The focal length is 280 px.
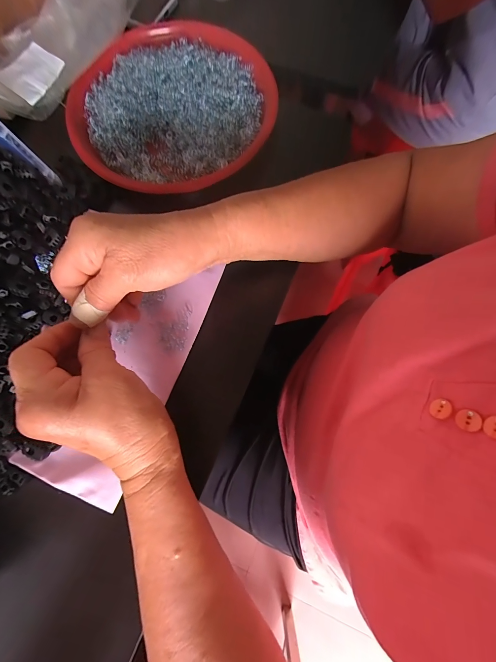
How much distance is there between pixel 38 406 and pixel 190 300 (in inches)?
6.28

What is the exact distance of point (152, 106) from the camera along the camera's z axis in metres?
0.315

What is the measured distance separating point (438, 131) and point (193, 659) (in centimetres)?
89.4

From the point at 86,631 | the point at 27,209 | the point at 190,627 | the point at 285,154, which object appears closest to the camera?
the point at 190,627

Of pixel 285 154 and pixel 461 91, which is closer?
pixel 285 154

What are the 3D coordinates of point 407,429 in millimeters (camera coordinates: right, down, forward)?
(102, 63, 182)

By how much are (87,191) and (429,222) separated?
0.348 m

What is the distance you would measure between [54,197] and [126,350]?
18.7 cm

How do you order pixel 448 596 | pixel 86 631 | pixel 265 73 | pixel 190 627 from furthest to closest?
1. pixel 265 73
2. pixel 86 631
3. pixel 190 627
4. pixel 448 596

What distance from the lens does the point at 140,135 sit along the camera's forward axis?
327mm

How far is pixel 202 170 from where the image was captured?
316mm

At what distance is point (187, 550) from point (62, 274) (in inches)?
8.06

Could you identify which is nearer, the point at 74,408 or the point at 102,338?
the point at 74,408

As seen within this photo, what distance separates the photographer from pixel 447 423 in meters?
0.168

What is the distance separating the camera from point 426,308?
0.193 meters

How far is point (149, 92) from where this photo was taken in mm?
314

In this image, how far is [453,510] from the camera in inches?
5.83

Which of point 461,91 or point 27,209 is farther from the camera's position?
point 461,91

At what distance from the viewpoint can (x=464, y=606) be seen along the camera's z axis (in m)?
0.136

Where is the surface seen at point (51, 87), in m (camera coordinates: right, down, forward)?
(-0.213, -0.265, 0.305)

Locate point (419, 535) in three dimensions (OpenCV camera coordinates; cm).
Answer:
(9.4, 11.1, 15.5)

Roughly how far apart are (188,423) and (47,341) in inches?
8.72

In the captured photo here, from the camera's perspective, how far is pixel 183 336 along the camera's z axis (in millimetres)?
283
